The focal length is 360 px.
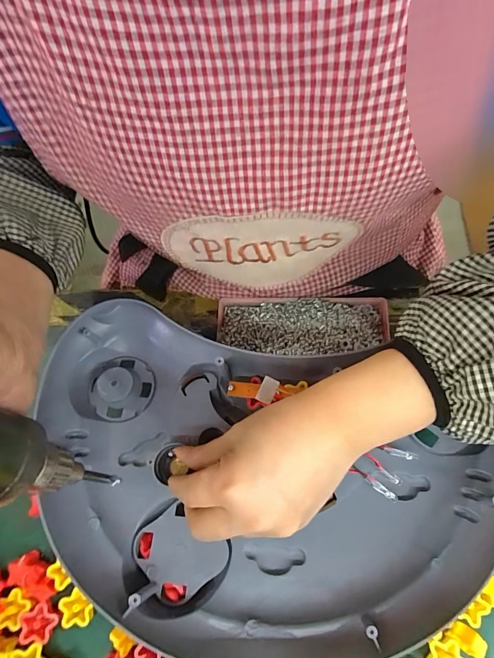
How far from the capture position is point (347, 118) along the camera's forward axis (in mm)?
159

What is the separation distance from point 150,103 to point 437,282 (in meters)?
0.173

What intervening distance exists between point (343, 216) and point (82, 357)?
8.84 inches

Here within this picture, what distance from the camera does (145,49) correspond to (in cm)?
15.7

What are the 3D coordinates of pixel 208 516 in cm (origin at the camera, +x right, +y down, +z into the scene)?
(-2.1, 10.6, 19.4)

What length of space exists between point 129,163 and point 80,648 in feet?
1.138

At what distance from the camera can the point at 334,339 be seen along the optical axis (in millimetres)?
317

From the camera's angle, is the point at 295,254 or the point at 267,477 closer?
the point at 267,477

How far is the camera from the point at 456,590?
19.2 cm

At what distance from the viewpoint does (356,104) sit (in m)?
0.154

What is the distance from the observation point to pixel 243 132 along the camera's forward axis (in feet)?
0.575

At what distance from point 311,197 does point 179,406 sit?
0.595ft

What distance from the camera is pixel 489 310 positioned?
0.527ft

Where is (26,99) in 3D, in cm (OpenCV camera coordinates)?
(-10.3, -10.7, 19.1)

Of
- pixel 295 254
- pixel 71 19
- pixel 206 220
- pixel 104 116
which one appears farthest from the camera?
pixel 295 254

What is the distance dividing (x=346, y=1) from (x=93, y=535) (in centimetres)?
30.6

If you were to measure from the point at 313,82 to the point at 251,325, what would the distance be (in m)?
0.210

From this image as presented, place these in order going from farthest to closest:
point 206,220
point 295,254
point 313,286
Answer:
point 313,286, point 295,254, point 206,220

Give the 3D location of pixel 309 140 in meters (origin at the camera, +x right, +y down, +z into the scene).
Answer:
(0.029, -0.085, 0.170)

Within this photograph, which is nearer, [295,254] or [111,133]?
[111,133]

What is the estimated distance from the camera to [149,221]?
232mm

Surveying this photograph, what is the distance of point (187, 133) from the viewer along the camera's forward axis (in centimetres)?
17.6

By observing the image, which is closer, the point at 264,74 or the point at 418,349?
the point at 264,74
